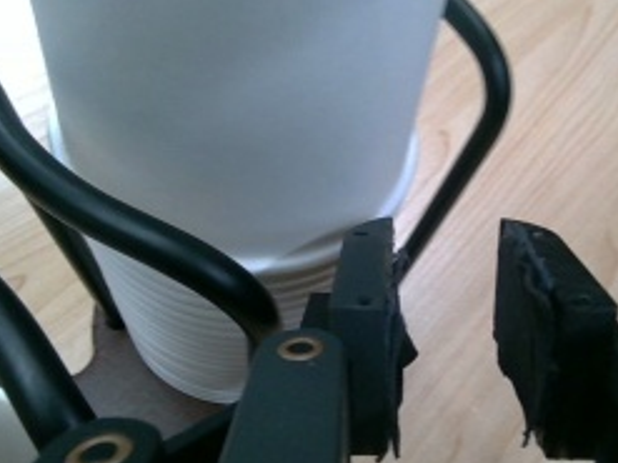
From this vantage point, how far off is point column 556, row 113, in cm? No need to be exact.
30 centimetres.
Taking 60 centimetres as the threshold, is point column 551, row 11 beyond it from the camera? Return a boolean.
False
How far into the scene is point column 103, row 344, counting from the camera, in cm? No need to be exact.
19 centimetres.
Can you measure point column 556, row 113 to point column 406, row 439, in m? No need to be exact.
0.21 metres.
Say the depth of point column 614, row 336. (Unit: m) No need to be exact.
0.07 metres.
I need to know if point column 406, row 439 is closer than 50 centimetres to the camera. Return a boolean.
True
